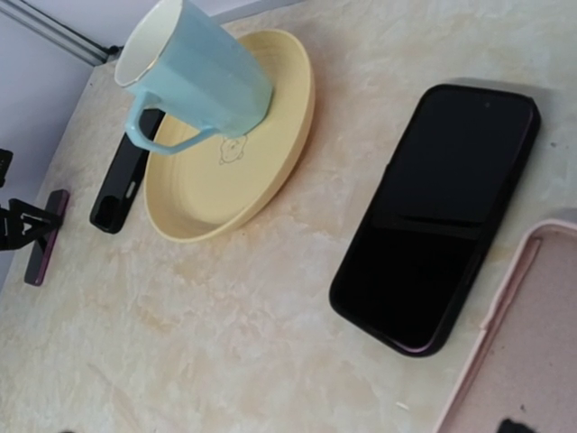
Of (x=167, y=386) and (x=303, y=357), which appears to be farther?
(x=167, y=386)

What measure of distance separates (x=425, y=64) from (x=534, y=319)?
0.593ft

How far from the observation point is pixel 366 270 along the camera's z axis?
0.841ft

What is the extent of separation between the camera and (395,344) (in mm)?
229

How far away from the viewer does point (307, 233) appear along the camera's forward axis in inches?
12.20

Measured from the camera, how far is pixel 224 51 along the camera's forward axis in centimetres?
32.7

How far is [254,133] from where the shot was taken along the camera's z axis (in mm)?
380

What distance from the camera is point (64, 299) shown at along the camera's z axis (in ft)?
1.758

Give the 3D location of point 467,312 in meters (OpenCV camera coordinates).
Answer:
(0.092, 0.048, 0.220)

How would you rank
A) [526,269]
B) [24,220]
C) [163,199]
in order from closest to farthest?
[526,269] < [163,199] < [24,220]

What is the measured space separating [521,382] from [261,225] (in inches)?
8.29

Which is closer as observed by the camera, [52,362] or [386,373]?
[386,373]

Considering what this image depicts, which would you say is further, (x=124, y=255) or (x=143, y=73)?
(x=124, y=255)

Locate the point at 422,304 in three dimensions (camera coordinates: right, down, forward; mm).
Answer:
(71, 45, 227)

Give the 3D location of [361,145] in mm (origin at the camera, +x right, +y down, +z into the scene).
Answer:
(52, -48, 306)

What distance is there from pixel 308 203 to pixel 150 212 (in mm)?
159

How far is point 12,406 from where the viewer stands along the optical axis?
21.62 inches

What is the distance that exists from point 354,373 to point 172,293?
7.67 inches

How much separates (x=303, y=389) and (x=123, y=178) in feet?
1.099

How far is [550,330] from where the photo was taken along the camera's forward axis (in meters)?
0.187

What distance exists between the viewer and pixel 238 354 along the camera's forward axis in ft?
1.026

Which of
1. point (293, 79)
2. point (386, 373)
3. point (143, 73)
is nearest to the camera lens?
point (386, 373)

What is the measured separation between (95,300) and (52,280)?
0.146m
